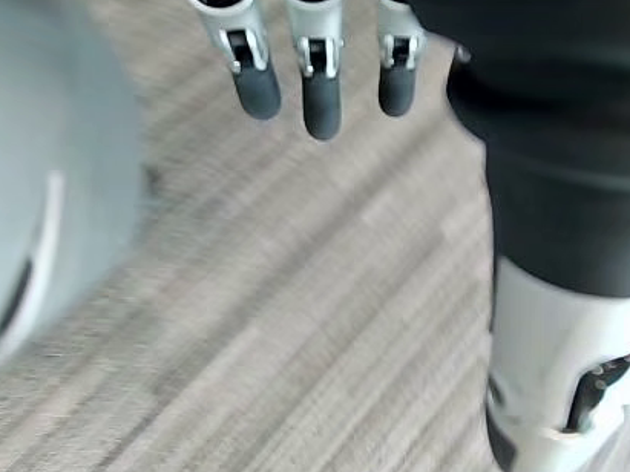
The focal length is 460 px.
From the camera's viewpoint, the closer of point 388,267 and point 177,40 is point 177,40.
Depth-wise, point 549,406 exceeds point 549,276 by 0.060 m.
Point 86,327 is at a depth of 0.563 m.
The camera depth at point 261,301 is 0.634 m.
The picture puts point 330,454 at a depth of 0.675 m.
